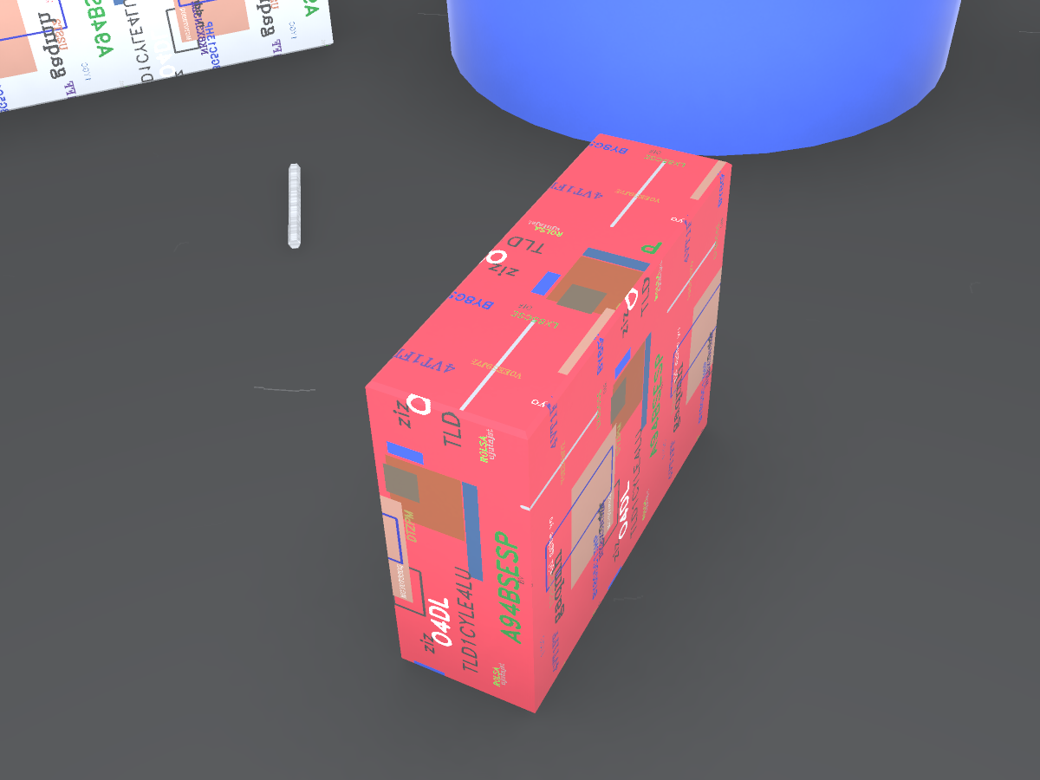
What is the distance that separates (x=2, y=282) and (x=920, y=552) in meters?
0.233

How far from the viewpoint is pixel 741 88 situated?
1.151 feet

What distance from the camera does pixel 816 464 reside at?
0.267m

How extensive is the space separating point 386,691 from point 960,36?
31.0cm

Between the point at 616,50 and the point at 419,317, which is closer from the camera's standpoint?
the point at 419,317

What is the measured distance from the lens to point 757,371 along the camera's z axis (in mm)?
291

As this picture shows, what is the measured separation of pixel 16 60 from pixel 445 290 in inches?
6.70

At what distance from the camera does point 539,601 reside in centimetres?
20.4

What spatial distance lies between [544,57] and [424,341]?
7.56 inches

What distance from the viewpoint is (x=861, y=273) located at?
1.046ft

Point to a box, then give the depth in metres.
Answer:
(549, 414), 0.183 metres

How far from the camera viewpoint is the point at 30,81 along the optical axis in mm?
393

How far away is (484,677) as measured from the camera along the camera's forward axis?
0.221 metres

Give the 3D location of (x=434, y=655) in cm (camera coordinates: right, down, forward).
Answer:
(-1.5, 4.7, 22.4)

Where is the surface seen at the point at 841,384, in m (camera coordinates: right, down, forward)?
(0.073, -0.001, 0.286)

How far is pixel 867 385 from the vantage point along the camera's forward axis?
0.938ft

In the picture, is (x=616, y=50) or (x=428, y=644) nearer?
(x=428, y=644)

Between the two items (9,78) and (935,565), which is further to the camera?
(9,78)
